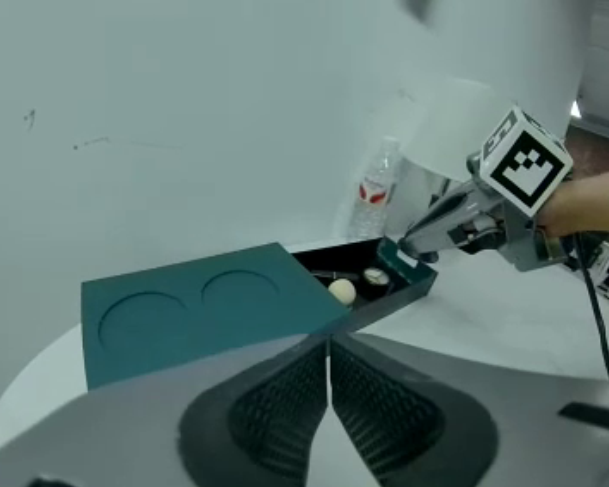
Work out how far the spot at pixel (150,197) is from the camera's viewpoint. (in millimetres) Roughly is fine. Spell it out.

three hundred twenty millimetres

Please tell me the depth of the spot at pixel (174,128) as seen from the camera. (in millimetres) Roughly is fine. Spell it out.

two hundred ninety-one millimetres

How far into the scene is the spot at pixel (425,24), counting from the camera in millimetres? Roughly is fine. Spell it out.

three hundred fifty-eight millimetres

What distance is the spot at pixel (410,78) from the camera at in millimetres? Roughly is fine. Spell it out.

four hundred eleven millimetres

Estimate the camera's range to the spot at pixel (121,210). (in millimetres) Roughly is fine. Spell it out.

three hundred eight millimetres

